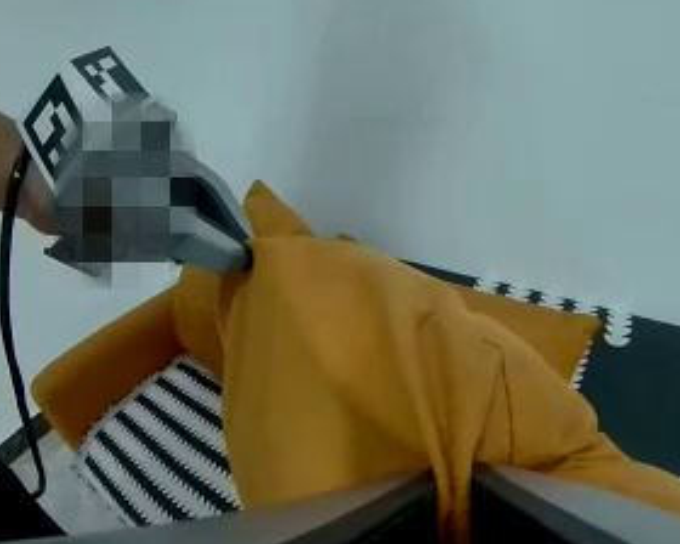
Query: Depth reading at point x=455, y=239?
Result: Approx. 71 cm.
Query: which is nearer, point x=647, y=355 or point x=348, y=93
Result: Point x=647, y=355.
Query: Work out how far point x=149, y=491 is from the camera's viewpoint.
Result: Approx. 69 cm.
Query: Depth of point x=438, y=59 from the viewer?
Result: Approx. 58 cm.
Query: Depth reading at point x=329, y=222?
Result: Approx. 90 cm.
Query: Compute the depth of point x=523, y=171 in camera coordinates.
Result: Approx. 57 cm.
Query: Kindly provide the distance between point x=348, y=93 and point x=149, y=491.
Result: Approx. 90 cm.
